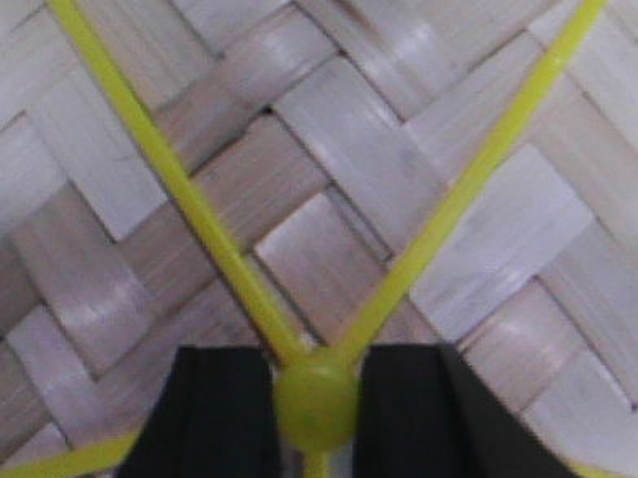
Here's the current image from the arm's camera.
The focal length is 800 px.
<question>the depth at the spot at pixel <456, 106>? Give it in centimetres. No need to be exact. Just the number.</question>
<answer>13</answer>
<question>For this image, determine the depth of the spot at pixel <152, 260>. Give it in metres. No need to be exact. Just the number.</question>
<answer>0.12</answer>
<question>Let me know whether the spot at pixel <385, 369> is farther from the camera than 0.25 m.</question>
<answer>No.</answer>
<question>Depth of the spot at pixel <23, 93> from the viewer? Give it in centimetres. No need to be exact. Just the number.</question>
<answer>13</answer>
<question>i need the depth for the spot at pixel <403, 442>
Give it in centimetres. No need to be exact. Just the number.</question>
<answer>10</answer>
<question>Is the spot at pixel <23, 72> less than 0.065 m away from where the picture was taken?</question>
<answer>No.</answer>
